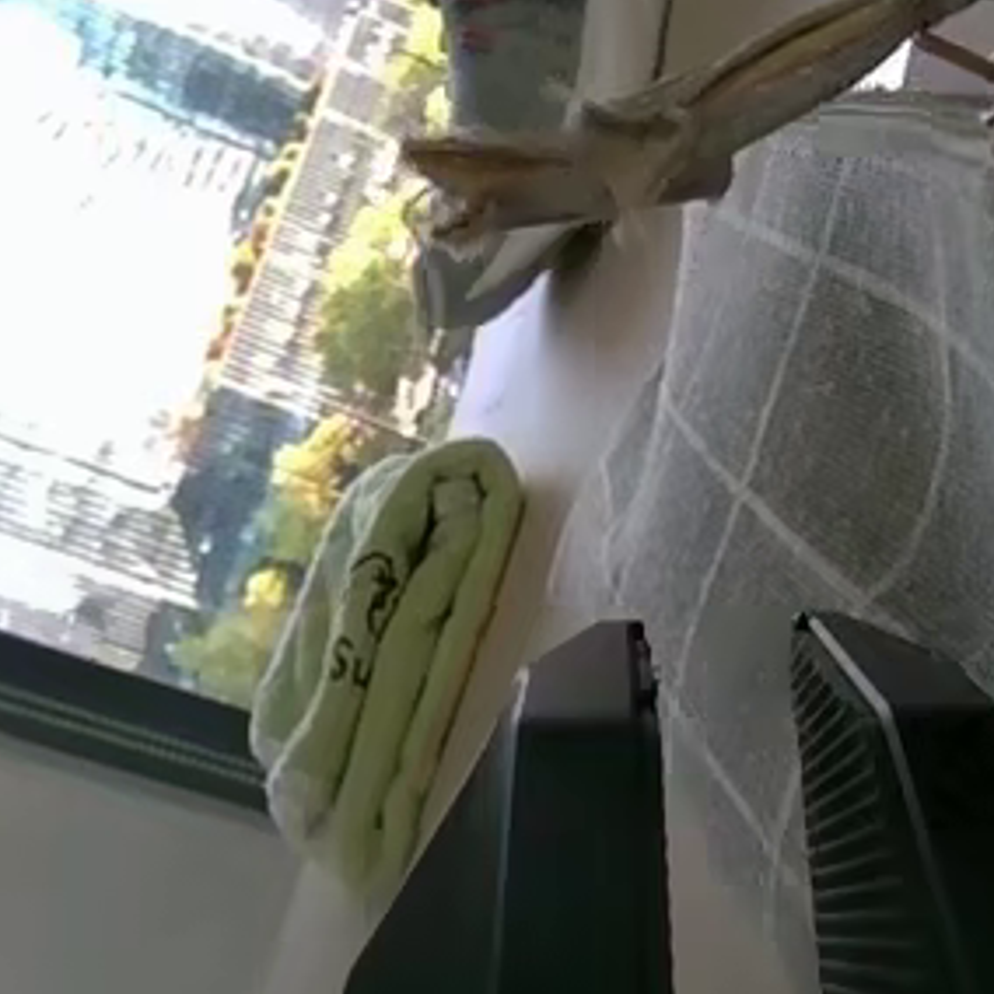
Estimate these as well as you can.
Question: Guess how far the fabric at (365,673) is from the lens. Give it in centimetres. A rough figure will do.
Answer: about 43 cm

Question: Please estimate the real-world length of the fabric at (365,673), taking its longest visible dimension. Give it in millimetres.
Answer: about 135 mm

